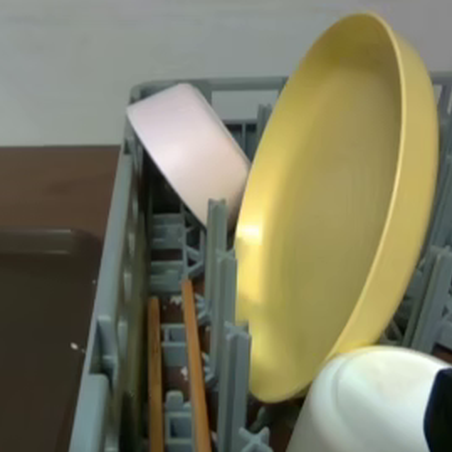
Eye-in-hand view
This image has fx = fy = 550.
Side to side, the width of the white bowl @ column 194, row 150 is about 5cm.
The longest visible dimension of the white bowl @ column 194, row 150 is 10cm.
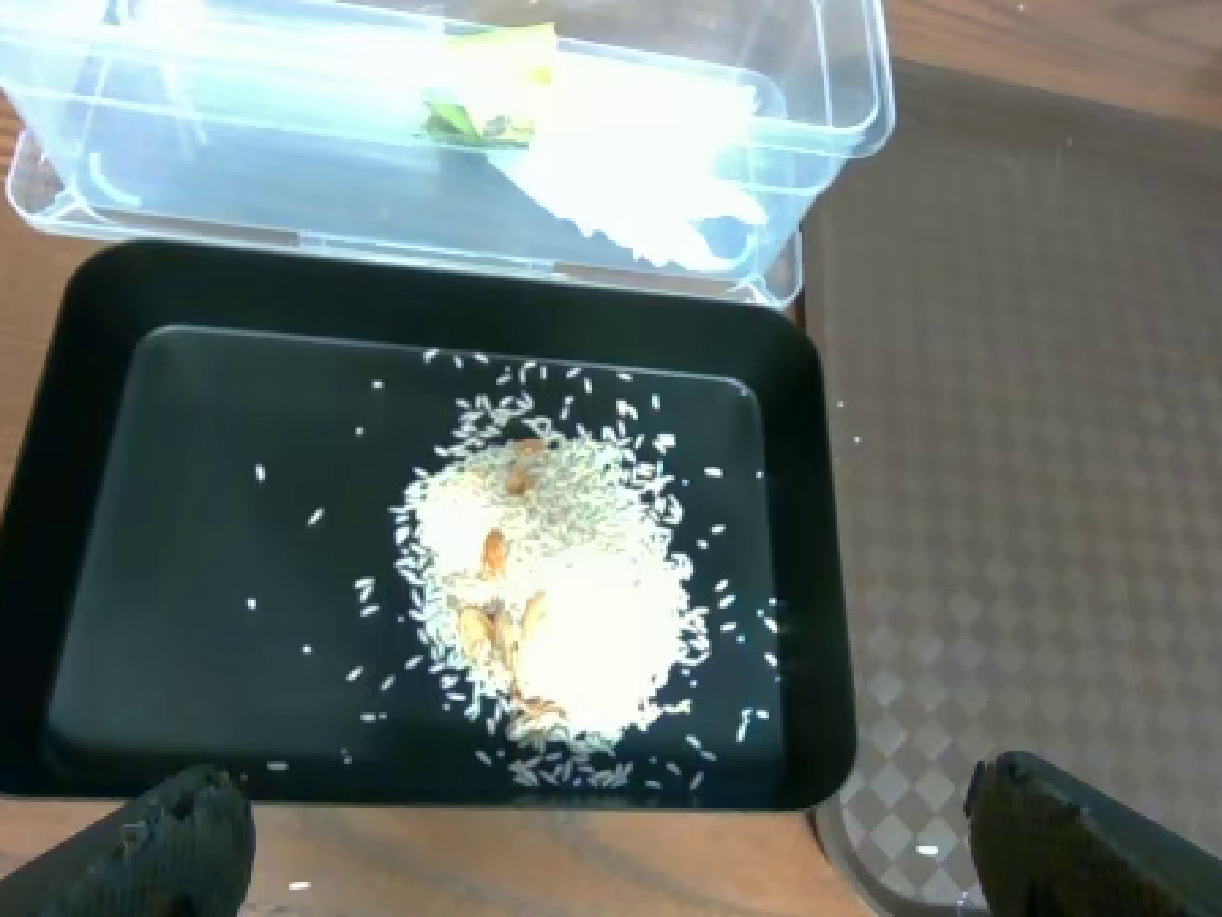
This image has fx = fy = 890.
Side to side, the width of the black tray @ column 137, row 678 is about 19cm.
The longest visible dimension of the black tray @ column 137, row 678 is 27cm.
